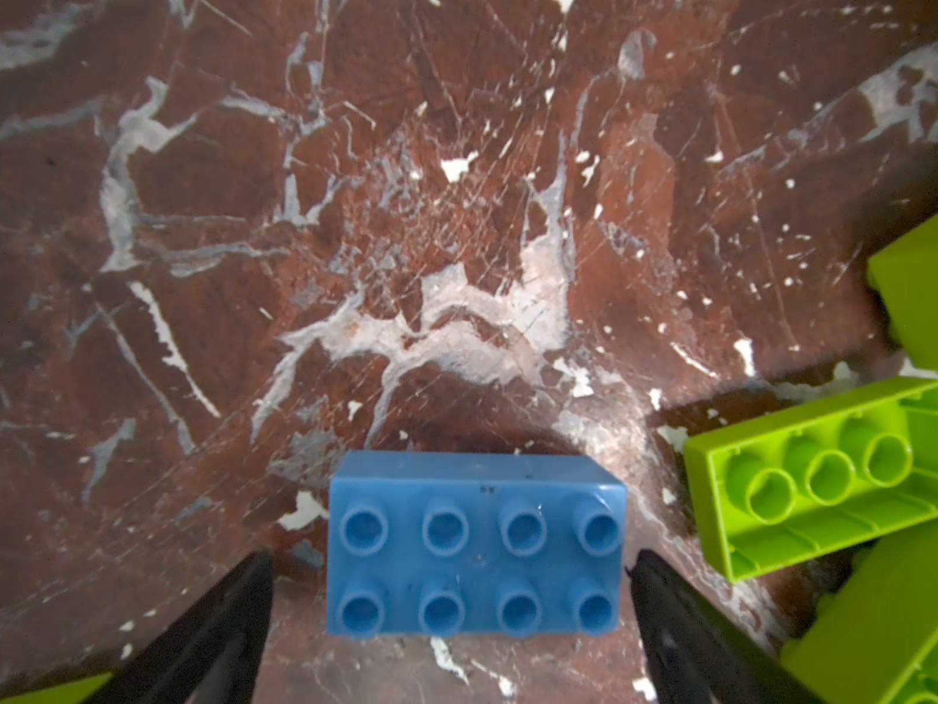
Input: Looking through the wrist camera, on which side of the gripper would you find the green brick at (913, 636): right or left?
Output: right
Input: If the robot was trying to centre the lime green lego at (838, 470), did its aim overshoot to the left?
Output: yes
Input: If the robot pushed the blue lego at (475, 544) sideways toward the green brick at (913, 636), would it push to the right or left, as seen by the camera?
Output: right
